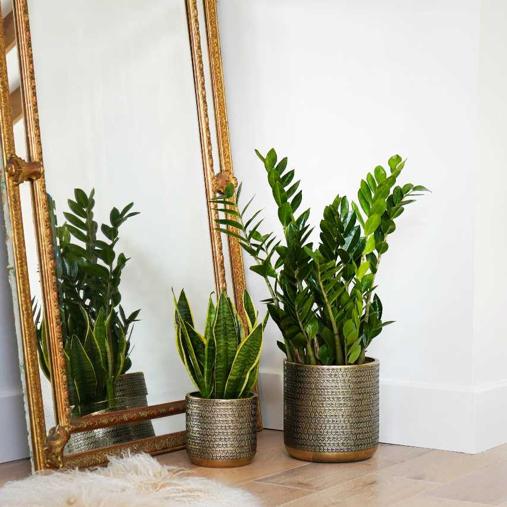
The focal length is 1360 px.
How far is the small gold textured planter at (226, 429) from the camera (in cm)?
328.5
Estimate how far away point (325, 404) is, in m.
3.29
